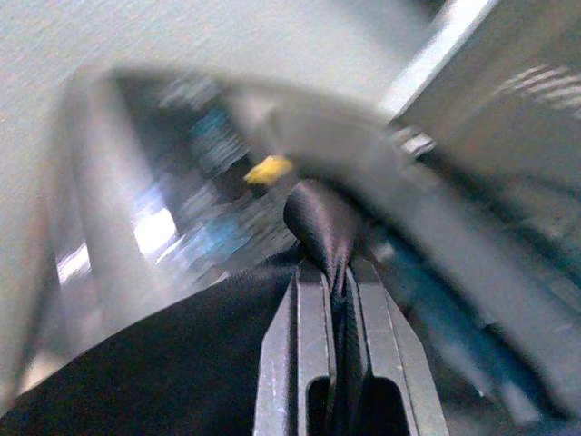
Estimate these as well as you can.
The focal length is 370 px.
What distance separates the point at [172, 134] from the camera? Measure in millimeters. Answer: ~240 millimeters
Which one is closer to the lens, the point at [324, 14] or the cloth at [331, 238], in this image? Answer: the cloth at [331, 238]
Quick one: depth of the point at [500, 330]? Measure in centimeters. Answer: ~33.8 centimeters
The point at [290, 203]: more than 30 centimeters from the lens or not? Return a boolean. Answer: false
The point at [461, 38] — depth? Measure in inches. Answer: ~17.6 inches
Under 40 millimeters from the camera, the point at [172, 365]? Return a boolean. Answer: false
